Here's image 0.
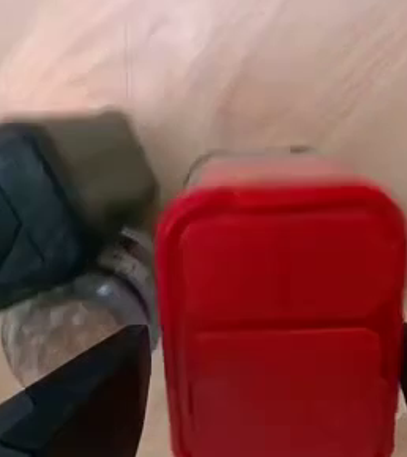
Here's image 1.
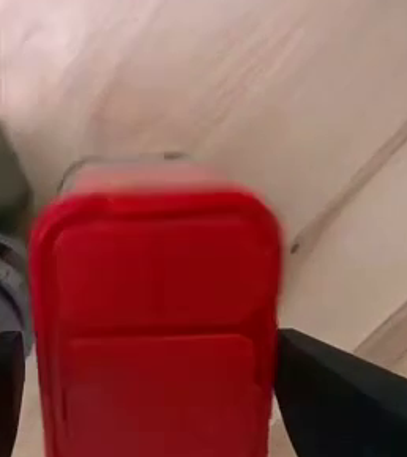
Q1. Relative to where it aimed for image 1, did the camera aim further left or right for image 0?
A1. left

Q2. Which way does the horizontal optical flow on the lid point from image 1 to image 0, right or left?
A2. right

